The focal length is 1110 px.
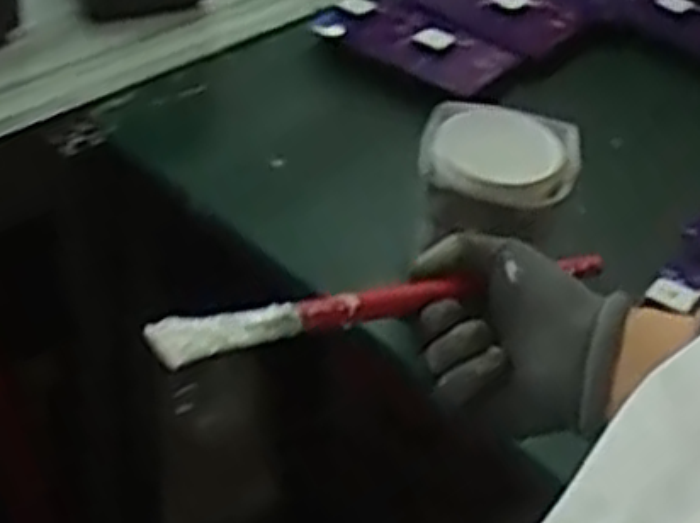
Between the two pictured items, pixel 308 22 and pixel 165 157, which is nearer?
pixel 165 157

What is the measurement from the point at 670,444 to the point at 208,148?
805mm

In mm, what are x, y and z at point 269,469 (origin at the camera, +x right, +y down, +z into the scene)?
(-98, 250, 1344)

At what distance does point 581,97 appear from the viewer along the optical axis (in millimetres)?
1142

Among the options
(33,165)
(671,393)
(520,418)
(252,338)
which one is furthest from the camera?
(33,165)

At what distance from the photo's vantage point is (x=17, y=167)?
0.961m

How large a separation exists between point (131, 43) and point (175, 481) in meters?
0.531

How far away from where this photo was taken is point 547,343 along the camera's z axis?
1.762 feet

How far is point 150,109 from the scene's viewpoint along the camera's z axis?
3.436 ft

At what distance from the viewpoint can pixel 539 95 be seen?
113.3 cm

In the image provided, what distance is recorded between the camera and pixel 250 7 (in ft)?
3.867

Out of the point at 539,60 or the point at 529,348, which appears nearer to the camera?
the point at 529,348

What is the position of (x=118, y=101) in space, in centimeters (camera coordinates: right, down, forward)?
(-22.1, -15.3, 103.7)

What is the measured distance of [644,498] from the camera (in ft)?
1.012

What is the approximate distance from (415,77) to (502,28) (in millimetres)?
126

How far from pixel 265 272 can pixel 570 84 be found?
37.2 cm

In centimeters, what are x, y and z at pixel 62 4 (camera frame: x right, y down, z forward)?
(-29.1, -26.0, 109.3)

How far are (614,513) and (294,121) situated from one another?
33.03 inches

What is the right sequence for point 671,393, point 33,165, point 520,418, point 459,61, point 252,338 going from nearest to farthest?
1. point 671,393
2. point 252,338
3. point 520,418
4. point 33,165
5. point 459,61

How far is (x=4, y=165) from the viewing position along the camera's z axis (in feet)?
3.135

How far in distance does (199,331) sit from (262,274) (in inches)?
28.55

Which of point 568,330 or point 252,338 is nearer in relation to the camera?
point 252,338

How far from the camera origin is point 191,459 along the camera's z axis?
4.312 feet
